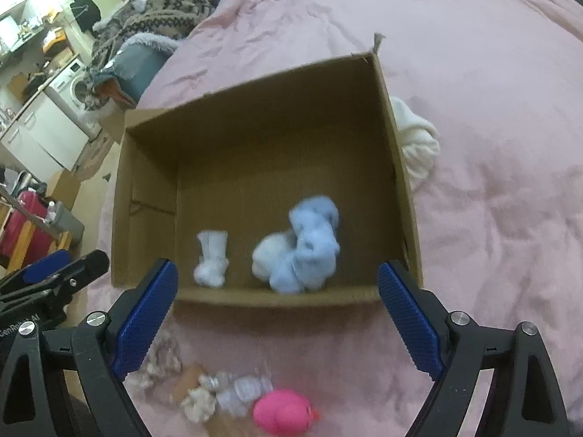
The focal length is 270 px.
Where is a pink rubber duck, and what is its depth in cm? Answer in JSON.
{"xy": [284, 411], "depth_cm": 15.5}
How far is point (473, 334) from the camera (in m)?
0.06
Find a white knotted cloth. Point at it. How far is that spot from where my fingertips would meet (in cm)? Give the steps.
Where the fingertips would meet: at (282, 263), depth ≈ 12.9 cm
White knotted cloth: at (212, 256), depth ≈ 29.1 cm
Forward = object depth - fingertip depth = 29.1 - 12.9 = 16.2 cm
Right of the fingertips ≈ -7.6 cm
Down from the fingertips ≈ 3.9 cm
Straight-line distance = sqrt(forward^2 + right^2 + down^2) = sqrt(16.2^2 + (-7.6)^2 + 3.9^2) = 18.3 cm
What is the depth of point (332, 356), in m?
0.20
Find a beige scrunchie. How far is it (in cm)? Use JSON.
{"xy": [160, 362], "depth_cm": 24.3}
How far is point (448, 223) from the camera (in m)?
0.24
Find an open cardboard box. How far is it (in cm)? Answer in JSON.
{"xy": [255, 102], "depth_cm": 25.9}
